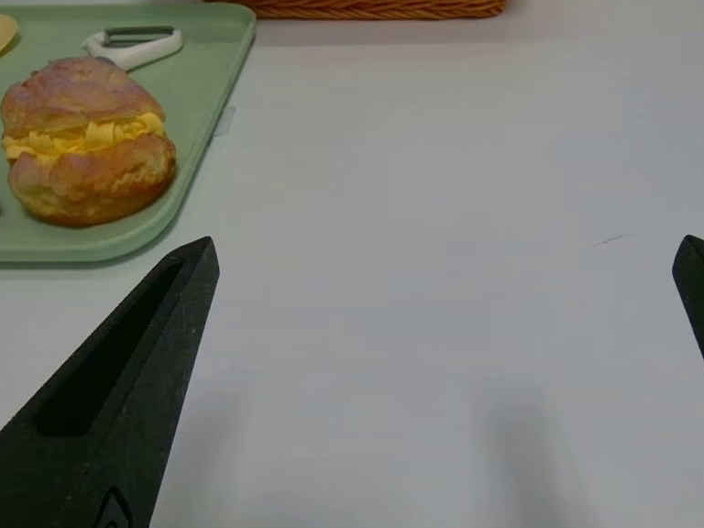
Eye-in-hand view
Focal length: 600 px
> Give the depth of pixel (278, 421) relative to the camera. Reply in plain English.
Measured from the camera, pixel (278, 421) is 0.199 m away.
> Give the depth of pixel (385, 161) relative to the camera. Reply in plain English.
Measured from the camera, pixel (385, 161) is 0.312 m away.
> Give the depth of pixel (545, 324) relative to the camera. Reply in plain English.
Measured from the camera, pixel (545, 324) is 0.223 m away.
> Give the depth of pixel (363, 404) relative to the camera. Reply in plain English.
Measured from the camera, pixel (363, 404) is 0.202 m away.
